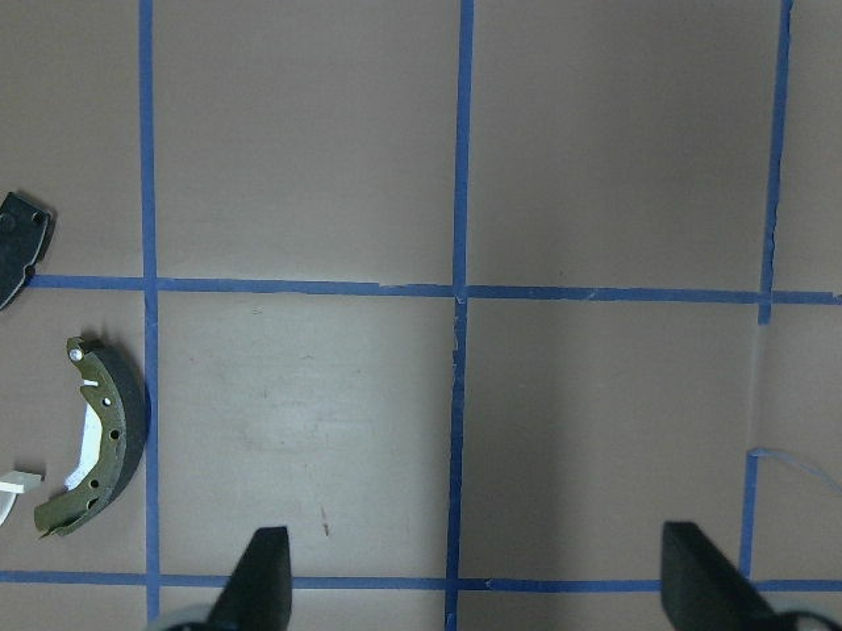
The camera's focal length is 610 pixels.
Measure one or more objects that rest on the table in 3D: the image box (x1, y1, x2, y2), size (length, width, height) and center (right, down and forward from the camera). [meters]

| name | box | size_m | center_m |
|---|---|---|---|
| curved brake shoe | [34, 338, 147, 536] | [0.154, 0.067, 0.026] | [-0.248, 0.098, 0.470] |

